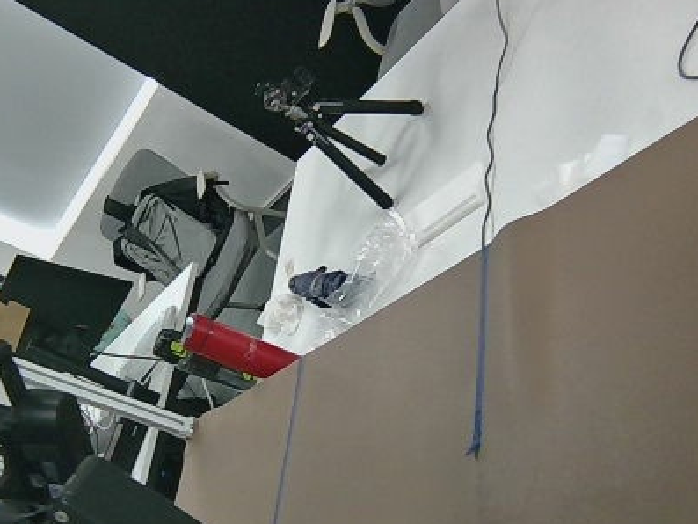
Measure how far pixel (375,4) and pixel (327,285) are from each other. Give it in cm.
approx. 148.7 cm
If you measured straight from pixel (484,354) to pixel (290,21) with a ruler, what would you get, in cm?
approx. 227.8 cm
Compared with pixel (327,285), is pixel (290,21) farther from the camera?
yes
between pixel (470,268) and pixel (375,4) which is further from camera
pixel (375,4)
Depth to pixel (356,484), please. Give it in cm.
approx. 95.9 cm
